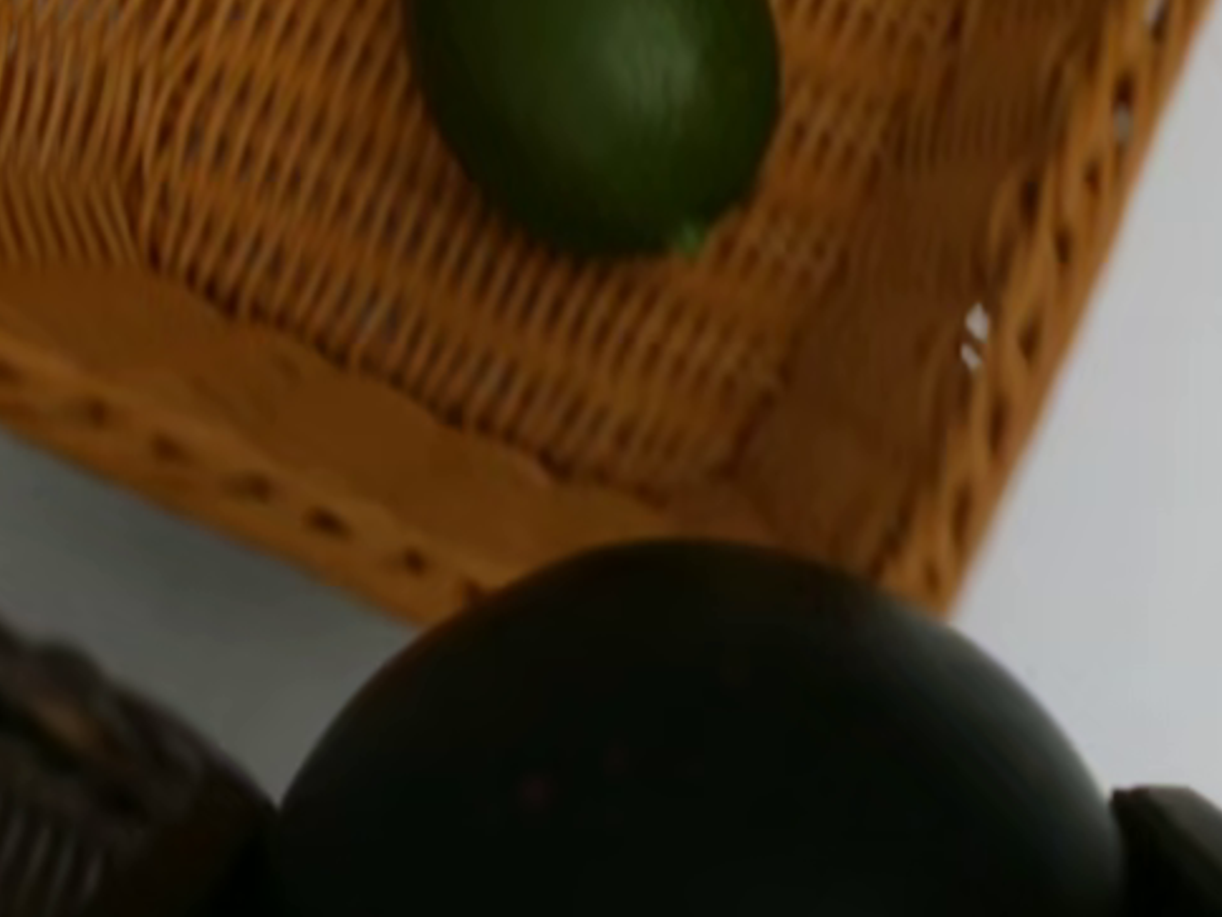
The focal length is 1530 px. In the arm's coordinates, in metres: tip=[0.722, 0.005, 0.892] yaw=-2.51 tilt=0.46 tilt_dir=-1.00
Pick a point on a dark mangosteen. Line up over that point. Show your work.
Dark mangosteen: pixel (688, 797)
Where the gripper would land: (678, 847)
Gap right in the image ≈ -0.002 m
Gap up in the image ≈ 0.010 m
Image right, in the arm's axes = (cos(yaw), sin(yaw)) = (cos(-2.51), sin(-2.51)) = (-0.807, -0.590)
Image up, in the arm's axes = (-sin(yaw), cos(yaw)) = (0.590, -0.807)
Move = gap right · image right + gap up · image up = -0.002 · (-0.807, -0.590) + 0.010 · (0.590, -0.807) = (0.008, -0.007) m
Goal = tip + move = (0.722, 0.005) + (0.008, -0.007) = (0.730, -0.002) m
Length of the move = √(0.008² + (-0.007)²) = 0.011 m
Already lined up (within 0.02 m)? 0.011 < 0.02, so yes
